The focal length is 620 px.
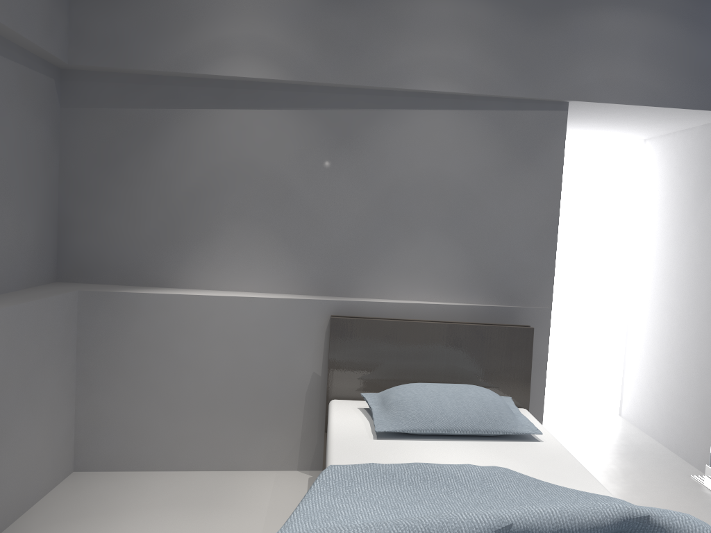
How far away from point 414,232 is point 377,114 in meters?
0.65

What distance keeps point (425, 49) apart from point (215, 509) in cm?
243

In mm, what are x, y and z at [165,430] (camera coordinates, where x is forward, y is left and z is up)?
(3080, 950, -821)

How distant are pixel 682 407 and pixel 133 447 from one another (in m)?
3.15

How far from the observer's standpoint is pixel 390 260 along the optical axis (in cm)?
328

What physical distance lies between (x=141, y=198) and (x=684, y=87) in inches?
115

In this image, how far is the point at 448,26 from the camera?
315 cm

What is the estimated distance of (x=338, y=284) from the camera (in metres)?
3.28

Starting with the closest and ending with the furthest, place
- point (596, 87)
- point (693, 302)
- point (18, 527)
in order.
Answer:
point (18, 527) < point (596, 87) < point (693, 302)

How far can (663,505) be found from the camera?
3.03 metres

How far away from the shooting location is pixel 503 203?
129 inches

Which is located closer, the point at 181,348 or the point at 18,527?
the point at 18,527

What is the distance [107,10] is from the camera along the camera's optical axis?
304 cm

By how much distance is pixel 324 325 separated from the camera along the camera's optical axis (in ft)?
10.4

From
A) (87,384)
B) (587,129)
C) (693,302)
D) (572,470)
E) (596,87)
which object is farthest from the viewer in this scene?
(587,129)

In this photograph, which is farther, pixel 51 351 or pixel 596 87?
pixel 596 87

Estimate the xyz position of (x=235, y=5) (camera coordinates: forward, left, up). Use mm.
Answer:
(3074, 598, 1301)

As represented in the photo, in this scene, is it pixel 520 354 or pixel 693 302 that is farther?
pixel 693 302

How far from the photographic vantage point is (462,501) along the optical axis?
192cm

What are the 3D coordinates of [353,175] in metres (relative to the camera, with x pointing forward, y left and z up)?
(3.24, 0.01, 0.48)

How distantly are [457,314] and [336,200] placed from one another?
88 centimetres

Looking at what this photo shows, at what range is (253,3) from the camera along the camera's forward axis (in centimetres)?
308

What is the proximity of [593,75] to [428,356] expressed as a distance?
1.69 m
